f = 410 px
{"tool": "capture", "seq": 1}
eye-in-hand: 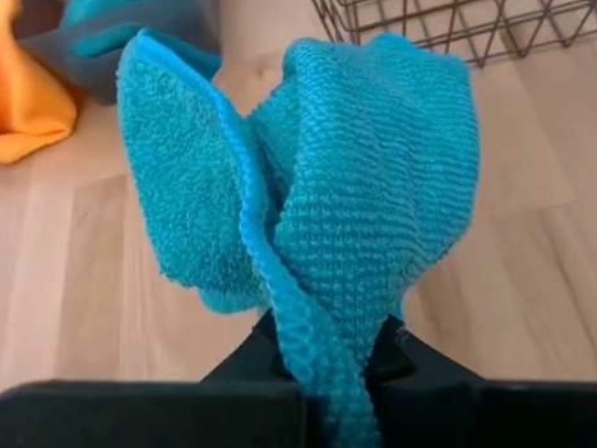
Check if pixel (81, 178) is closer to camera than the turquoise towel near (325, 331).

No.

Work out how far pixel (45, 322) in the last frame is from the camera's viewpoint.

About 27.6 cm.

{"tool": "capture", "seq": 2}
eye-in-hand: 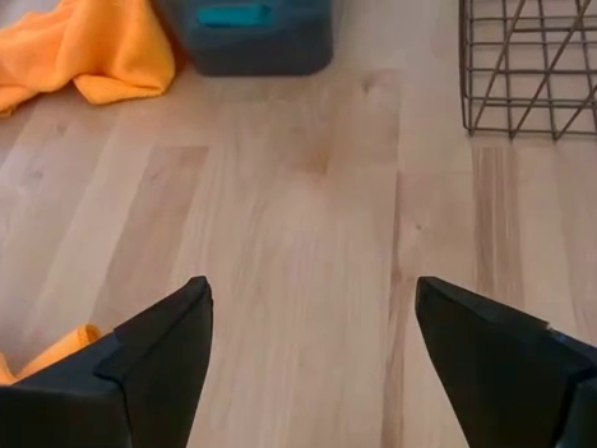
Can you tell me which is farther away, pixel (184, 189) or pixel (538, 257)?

Pixel (184, 189) is deeper.

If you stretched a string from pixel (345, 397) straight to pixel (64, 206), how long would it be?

Around 24.9 cm, point to point.

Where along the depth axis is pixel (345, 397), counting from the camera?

It's roughly 21.6 cm from the lens.

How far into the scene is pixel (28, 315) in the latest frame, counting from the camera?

Its depth is about 26.6 cm.

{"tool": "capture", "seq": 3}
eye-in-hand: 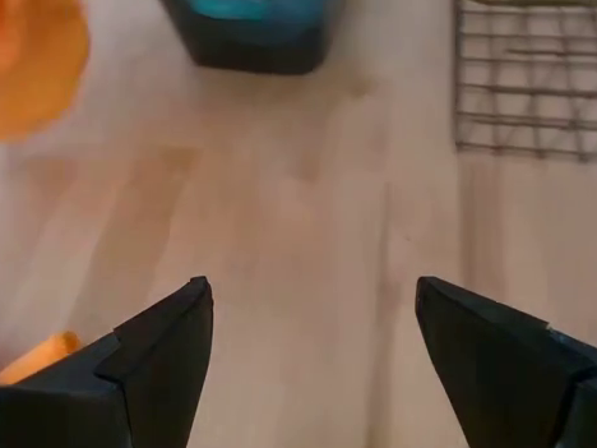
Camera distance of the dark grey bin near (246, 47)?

About 32.0 cm from the camera.

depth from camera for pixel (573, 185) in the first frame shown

Pixel (573, 185) in the first frame shown sits about 23.3 cm away.

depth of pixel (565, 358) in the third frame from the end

I'd estimate 20.0 cm.

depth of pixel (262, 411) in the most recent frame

Around 21.6 cm.

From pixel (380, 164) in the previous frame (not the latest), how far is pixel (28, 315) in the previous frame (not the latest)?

I get 25.9 cm.

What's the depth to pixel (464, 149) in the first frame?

That's 10.1 cm.

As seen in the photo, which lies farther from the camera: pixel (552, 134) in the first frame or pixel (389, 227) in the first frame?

My answer is pixel (552, 134) in the first frame.

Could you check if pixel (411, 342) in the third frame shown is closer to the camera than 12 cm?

No.

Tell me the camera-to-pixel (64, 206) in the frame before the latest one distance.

Somewhere near 30.9 cm.

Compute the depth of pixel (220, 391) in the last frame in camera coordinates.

22.2 cm.

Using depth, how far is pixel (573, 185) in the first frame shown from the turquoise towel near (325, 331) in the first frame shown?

I get 22.3 cm.

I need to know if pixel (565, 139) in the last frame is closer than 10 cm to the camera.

No.

